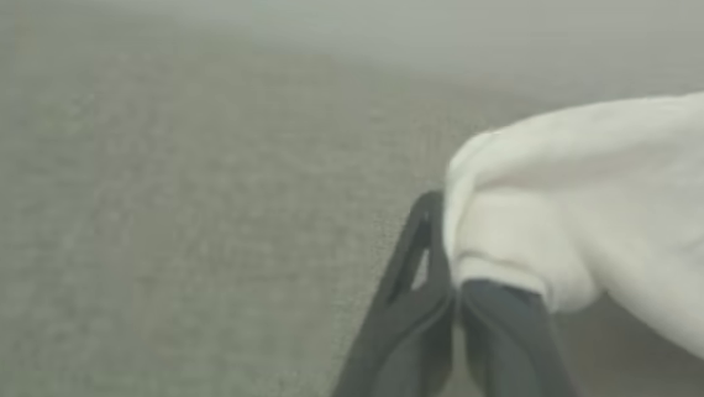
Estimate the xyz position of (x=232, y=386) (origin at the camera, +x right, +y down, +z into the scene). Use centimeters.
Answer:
(-2.9, 4.6, 16.1)

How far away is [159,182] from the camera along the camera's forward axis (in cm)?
21.3

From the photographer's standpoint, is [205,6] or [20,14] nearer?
[20,14]

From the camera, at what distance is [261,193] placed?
0.213 metres

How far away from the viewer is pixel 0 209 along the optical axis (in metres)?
0.198

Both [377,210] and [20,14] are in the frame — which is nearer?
[377,210]

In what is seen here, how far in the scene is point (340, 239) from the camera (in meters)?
0.201

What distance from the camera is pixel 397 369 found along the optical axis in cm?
7.0

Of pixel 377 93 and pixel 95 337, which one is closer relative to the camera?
pixel 95 337

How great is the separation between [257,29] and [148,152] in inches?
10.80

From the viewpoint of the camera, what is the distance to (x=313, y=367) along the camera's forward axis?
166 mm

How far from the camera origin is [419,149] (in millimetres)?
246

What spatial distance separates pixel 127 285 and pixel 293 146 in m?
0.080

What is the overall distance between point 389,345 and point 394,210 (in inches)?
5.56

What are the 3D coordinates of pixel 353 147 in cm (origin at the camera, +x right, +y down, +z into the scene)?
(0.1, -2.0, 24.0)

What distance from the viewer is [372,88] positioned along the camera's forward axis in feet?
0.917

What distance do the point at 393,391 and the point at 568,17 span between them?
0.410 metres
